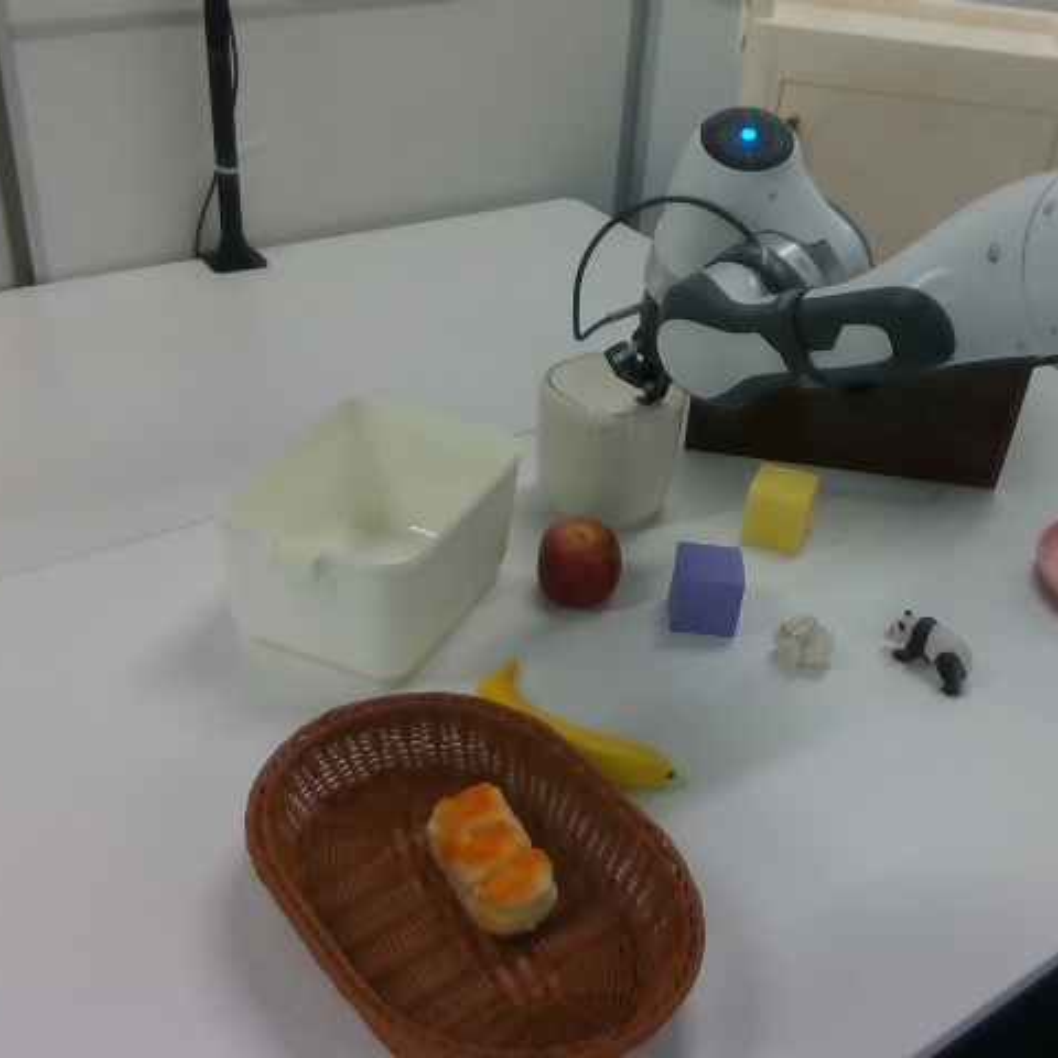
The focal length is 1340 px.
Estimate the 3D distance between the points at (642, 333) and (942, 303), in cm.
40.2
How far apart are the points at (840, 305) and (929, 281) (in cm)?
6.1
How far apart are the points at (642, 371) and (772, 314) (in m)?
0.353
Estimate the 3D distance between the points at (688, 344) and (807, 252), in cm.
11.4
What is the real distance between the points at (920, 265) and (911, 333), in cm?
4.2
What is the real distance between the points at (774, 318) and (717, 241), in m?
0.147
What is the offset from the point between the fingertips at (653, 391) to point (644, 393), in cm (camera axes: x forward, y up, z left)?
-2.1, -0.4, 0.9
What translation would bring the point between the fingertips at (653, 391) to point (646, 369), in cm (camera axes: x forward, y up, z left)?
-5.3, 1.5, 0.8
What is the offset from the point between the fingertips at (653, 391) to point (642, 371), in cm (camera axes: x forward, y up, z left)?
-5.7, 1.2, 1.2
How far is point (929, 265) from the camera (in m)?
0.819
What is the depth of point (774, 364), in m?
0.919
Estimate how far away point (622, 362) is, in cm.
119.5
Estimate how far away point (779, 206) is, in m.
0.974
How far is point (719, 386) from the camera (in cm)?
96.5
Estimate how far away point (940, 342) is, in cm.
82.5
